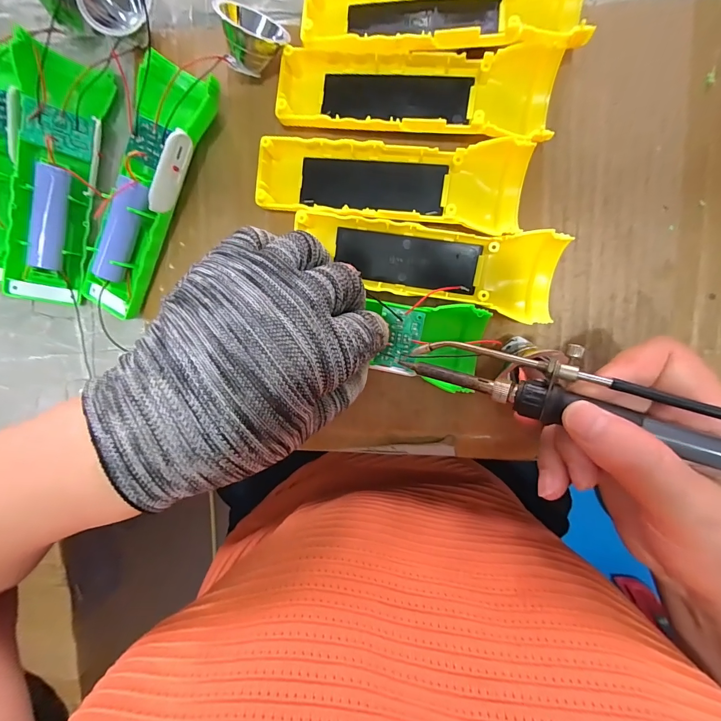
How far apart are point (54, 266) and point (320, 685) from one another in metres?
0.293

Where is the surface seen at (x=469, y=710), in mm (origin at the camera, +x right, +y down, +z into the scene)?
(47, 149, 158)

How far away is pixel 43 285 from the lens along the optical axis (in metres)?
0.261

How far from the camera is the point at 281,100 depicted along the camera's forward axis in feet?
0.739

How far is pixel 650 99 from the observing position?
0.226 metres

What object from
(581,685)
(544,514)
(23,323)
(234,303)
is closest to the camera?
(234,303)

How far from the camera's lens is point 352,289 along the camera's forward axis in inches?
6.72

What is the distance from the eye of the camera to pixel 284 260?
16.0cm

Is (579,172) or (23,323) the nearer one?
(579,172)

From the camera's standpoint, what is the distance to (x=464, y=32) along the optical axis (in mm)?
210

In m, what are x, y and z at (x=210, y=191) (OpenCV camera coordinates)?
(-0.102, -0.116, 0.254)

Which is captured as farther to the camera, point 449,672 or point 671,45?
point 671,45

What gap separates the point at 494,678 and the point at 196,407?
0.577 feet

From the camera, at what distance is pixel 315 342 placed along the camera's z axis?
5.58 inches

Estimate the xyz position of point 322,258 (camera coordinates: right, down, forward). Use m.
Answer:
(-0.018, -0.049, 0.179)

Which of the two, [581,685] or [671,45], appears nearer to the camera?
[581,685]

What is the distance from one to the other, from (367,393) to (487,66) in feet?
0.682

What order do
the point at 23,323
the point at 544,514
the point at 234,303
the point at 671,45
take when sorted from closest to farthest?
the point at 234,303
the point at 671,45
the point at 23,323
the point at 544,514

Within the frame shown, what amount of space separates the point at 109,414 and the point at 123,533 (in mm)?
443

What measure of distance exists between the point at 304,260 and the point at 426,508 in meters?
0.186

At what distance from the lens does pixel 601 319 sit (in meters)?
0.240

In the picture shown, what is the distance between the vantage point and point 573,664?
168 millimetres

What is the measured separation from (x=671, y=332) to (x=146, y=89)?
362 millimetres
